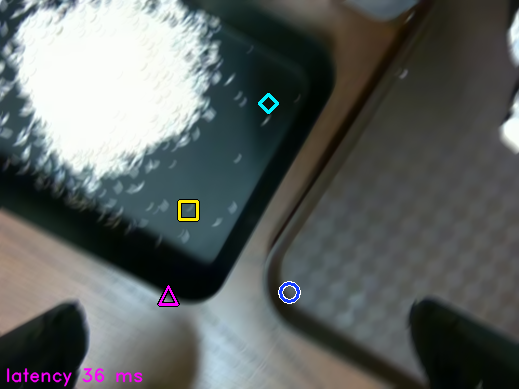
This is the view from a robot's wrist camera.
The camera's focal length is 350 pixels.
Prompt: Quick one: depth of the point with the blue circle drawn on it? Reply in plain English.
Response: The estimated depth of the point with the blue circle drawn on it from the camera is 27.0 centimeters.

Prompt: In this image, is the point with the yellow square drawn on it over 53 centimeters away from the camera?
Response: no

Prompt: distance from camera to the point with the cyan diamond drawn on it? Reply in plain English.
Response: From the lens, the point with the cyan diamond drawn on it is about 25.2 centimeters away.

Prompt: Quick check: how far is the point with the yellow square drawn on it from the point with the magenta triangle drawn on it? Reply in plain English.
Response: The point with the yellow square drawn on it and the point with the magenta triangle drawn on it are 6.2 centimeters apart.

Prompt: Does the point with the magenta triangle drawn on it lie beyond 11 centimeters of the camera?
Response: yes

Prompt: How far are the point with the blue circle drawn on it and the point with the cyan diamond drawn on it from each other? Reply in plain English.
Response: Between the point with the blue circle drawn on it and the point with the cyan diamond drawn on it, the distance is 14.3 centimeters.

